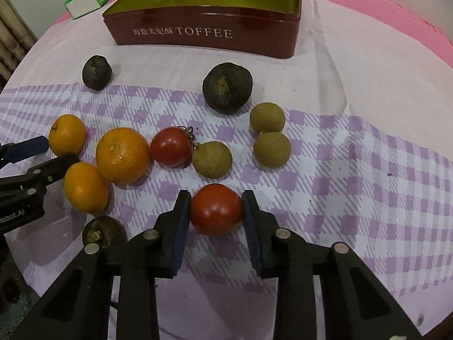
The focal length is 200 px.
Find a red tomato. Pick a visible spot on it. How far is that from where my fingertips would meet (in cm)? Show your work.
Where the fingertips would meet: pixel (216, 200), depth ≈ 12.9 cm
Red tomato: pixel (216, 209), depth ≈ 10.4 cm
Forward = object depth - fingertip depth = 10.4 - 12.9 = -2.5 cm
Right of the fingertips ≈ 0.0 cm
Down from the fingertips ≈ -0.2 cm
Total distance = sqrt(forward^2 + right^2 + down^2) = sqrt((-2.5)^2 + 0.0^2 + (-0.2)^2) = 2.5 cm
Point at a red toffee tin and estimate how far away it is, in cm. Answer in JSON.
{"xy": [203, 35], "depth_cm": 17.6}
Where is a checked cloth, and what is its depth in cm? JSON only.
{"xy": [362, 158], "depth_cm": 11.7}
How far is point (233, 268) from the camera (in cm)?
11.1
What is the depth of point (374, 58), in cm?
16.7
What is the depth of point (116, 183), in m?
0.129
